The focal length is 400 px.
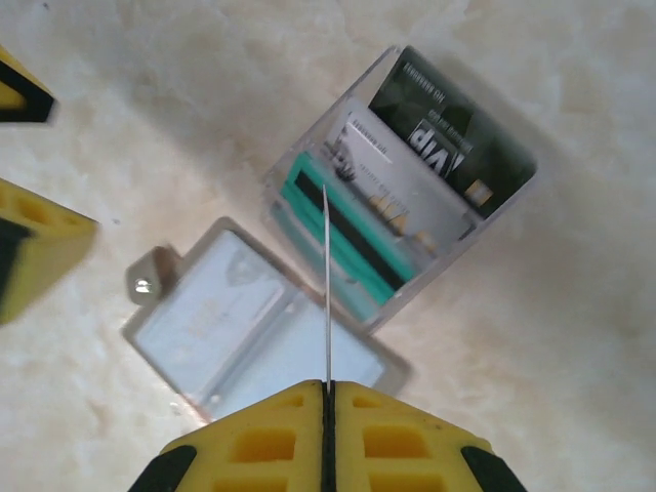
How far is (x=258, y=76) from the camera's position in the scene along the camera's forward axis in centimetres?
28.9

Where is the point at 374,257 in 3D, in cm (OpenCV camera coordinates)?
(2.5, 0.4, 21.5)

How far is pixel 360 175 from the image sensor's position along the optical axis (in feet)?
0.731

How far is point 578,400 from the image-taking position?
228mm

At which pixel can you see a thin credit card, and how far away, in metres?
[351, 228], 0.218 metres

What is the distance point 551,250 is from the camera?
0.799 feet

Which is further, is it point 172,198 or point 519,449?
point 172,198

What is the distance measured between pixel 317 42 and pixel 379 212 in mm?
150

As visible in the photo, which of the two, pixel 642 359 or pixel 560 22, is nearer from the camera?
pixel 642 359

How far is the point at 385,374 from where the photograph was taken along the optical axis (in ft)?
0.799

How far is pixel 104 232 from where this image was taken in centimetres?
28.3

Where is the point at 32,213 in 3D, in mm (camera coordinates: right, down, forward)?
(-89, -11, 121)

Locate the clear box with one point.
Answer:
(410,185)

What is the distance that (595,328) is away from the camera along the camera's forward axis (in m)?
0.233

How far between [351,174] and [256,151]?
0.086m

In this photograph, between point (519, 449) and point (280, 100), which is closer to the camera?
point (519, 449)

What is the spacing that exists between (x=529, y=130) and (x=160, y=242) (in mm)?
256

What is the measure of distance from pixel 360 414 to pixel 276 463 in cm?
1.9

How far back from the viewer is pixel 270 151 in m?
0.278
